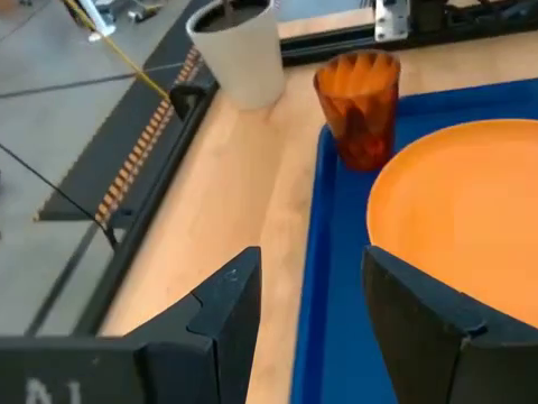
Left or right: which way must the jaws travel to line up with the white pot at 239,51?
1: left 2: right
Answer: 1
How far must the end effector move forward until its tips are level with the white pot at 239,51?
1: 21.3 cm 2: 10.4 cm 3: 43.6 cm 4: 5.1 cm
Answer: 3
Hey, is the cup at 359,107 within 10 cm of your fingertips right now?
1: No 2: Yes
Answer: 1
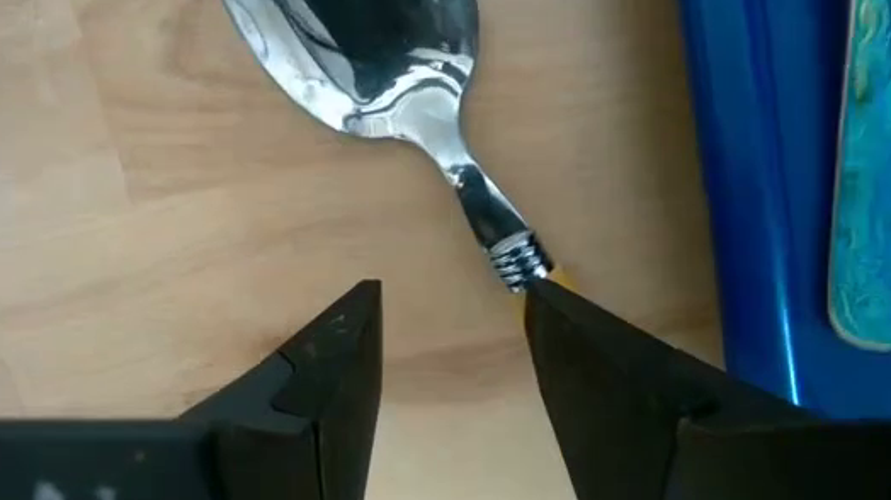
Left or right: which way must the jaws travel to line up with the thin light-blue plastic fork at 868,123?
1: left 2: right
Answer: 2
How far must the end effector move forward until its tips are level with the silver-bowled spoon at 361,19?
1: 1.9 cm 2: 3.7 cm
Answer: 1
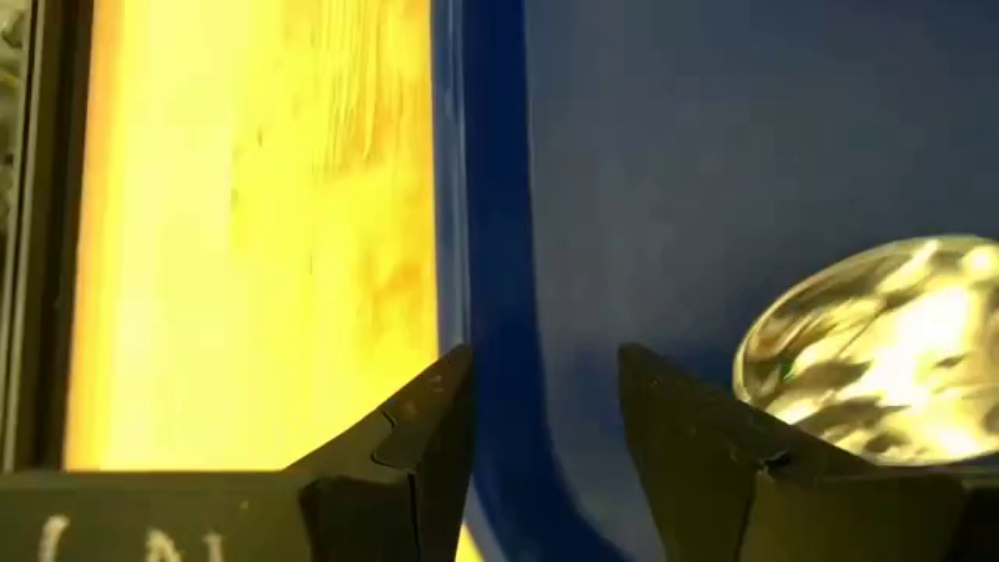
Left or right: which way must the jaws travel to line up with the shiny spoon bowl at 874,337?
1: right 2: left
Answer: 1
